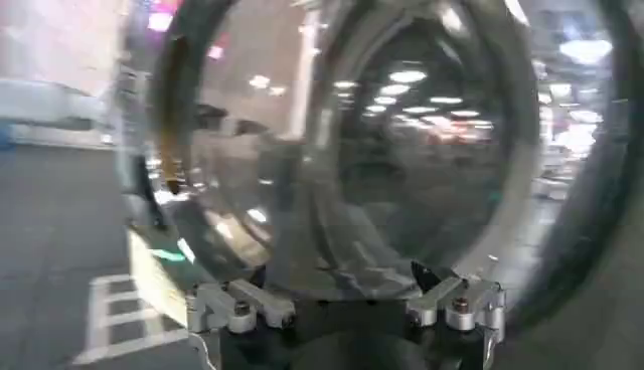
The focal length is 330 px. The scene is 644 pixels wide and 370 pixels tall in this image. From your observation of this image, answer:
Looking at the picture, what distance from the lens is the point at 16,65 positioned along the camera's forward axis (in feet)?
8.567

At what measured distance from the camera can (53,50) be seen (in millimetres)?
2682

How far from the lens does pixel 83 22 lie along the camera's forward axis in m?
2.730

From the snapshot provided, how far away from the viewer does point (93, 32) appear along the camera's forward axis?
2782 mm

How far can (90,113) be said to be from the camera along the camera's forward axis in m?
0.521

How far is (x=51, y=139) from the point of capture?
2869 mm

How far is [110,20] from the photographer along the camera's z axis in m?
2.820

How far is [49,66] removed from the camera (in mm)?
2706
